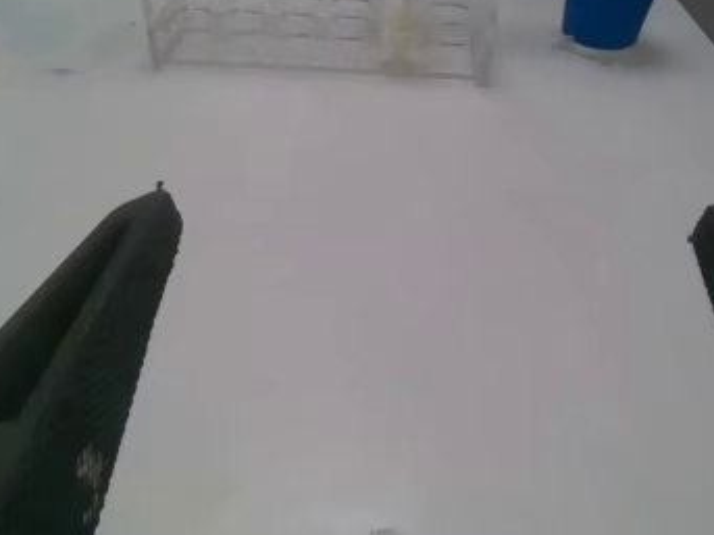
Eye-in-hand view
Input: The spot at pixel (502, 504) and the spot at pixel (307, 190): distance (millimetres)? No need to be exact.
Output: 202 mm
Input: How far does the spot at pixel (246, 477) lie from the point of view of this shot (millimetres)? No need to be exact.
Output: 247 mm
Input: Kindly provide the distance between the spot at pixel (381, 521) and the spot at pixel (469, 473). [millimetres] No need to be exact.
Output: 38 mm
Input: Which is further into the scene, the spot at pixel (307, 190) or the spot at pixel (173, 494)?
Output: The spot at pixel (307, 190)
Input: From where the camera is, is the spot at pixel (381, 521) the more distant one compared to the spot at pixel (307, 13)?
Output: No
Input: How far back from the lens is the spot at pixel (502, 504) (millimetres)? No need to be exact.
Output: 240 mm
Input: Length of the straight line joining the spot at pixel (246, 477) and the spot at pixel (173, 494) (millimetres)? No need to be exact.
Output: 26 mm
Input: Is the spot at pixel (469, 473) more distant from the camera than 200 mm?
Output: Yes
